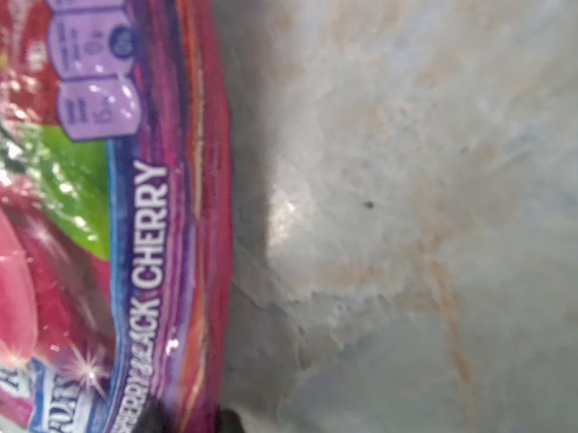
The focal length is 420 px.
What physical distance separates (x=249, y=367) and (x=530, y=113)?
0.072 metres

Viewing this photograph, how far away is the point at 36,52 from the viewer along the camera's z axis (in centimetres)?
5.2

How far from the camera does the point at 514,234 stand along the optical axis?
0.262 feet

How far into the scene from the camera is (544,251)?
0.080 metres

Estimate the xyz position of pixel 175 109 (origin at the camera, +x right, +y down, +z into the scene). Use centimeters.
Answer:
(-1.7, -1.5, 5.9)

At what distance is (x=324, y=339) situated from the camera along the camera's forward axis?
0.309 feet

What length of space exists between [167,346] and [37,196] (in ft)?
0.114

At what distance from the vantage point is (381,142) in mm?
80

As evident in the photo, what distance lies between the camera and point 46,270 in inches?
2.65

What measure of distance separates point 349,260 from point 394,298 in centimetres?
1.1

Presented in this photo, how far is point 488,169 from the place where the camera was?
78 millimetres

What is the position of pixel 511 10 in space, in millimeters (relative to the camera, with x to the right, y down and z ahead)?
(32, -29, 71)

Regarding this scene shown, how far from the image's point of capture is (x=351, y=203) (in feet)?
0.277

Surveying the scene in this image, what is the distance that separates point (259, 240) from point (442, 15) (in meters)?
0.050

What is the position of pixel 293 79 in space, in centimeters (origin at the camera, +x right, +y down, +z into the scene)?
(0.0, -2.4, 8.0)

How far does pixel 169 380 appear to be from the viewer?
0.256ft

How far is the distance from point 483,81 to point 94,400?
0.090 meters

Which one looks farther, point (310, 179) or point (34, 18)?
point (310, 179)

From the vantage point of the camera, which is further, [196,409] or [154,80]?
[196,409]

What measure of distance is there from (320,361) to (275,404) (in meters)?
0.017

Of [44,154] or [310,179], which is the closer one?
[44,154]
